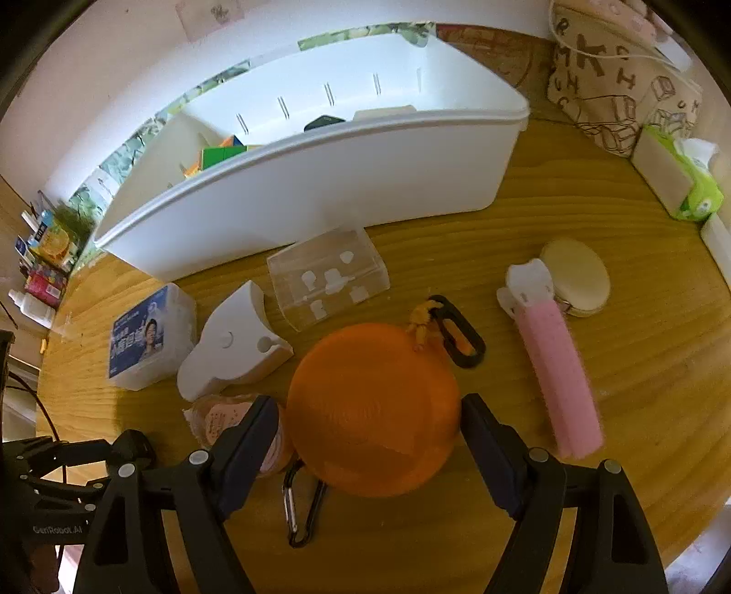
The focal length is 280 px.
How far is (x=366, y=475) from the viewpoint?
0.314ft

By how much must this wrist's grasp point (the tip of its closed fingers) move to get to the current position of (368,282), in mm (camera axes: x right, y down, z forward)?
(-2, -59, 27)

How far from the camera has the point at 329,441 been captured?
102mm

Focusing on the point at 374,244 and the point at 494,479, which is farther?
the point at 374,244

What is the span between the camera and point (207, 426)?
5.43 inches

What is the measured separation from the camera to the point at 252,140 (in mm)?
274

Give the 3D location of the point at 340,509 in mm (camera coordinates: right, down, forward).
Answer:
(-16, 100, 126)

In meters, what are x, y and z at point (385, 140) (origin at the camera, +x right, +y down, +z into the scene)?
(0.008, -0.087, 0.115)

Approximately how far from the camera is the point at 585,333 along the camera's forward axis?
137 mm

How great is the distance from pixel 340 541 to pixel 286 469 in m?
0.052

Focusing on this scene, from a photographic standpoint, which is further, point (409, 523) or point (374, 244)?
point (374, 244)

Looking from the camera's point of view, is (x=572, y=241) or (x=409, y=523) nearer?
(x=409, y=523)

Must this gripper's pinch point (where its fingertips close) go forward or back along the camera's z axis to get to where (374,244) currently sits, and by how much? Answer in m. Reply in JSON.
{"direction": "forward", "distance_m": 0.053}

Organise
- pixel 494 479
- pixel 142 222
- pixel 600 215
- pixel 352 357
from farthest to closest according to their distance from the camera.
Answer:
pixel 600 215, pixel 142 222, pixel 352 357, pixel 494 479

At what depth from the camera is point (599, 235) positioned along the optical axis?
158 mm

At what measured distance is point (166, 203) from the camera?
121mm

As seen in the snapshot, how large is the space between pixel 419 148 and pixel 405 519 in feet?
0.621

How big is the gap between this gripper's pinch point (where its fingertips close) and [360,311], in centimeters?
5.7

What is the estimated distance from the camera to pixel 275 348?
14.6cm

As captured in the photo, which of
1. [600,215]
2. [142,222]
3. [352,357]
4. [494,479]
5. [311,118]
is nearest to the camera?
[494,479]

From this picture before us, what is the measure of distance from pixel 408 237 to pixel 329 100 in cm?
24.4

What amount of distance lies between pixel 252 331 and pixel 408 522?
13.5cm

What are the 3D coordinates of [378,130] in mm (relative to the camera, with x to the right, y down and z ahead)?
(4, -88, 108)

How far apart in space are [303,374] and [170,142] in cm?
32.1

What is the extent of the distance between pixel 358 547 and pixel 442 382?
0.347ft

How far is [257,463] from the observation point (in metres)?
0.086

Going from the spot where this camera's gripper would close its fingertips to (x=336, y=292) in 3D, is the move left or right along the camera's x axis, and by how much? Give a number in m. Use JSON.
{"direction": "left", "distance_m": 0.020}
